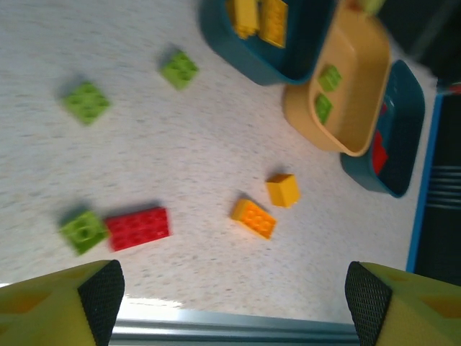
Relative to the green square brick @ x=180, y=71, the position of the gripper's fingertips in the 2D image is lower.
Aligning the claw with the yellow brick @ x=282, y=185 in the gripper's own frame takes 2.6 in right and 4.8 in down.
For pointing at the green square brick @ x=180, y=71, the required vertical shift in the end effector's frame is up.
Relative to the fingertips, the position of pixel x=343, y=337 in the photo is lower.
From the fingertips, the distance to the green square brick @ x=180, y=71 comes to 10.6 in.
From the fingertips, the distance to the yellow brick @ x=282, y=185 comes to 12.1 in.
